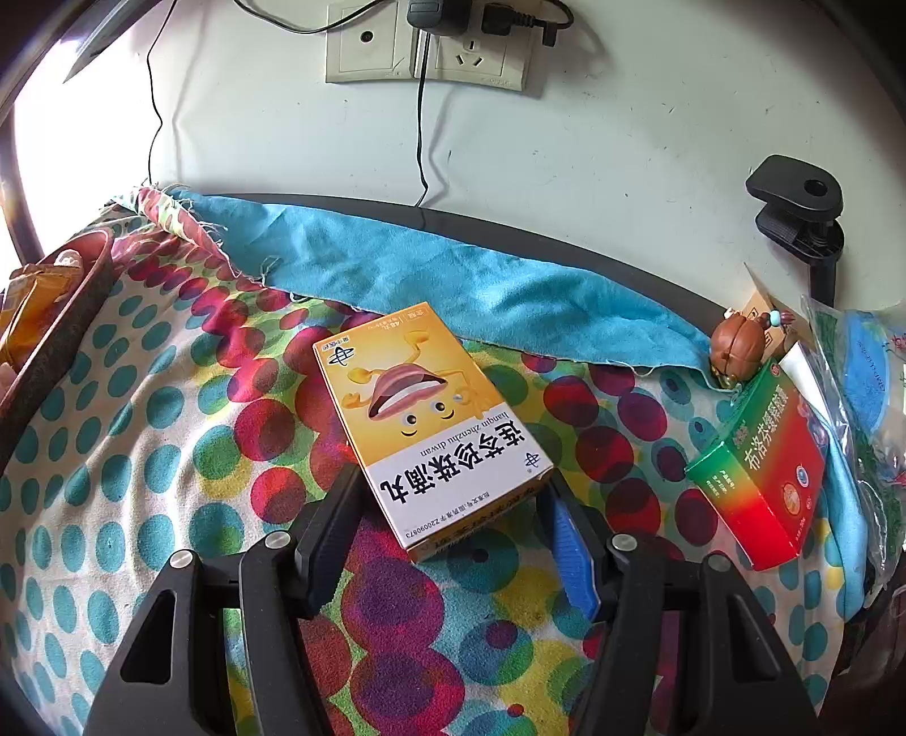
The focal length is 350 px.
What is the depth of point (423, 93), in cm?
20.3
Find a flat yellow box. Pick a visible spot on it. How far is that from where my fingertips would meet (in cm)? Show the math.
Where the fingertips would meet: pixel (454, 481), depth ≈ 12.9 cm
Flat yellow box: pixel (431, 431), depth ≈ 10.6 cm
Ahead = object depth - fingertip depth = 10.6 - 12.9 = -2.3 cm
Right of the fingertips ≈ -0.7 cm
Down from the fingertips ≈ -2.2 cm
Total distance = √(ahead² + right² + down²) = √((-2.3)² + (-0.7)² + (-2.2)²) = 3.3 cm
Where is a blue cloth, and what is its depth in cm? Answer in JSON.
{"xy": [453, 272], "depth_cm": 20.9}
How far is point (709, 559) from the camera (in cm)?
6.1
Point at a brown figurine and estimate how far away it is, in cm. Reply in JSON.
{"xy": [733, 346], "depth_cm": 15.7}
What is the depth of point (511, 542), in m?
0.114
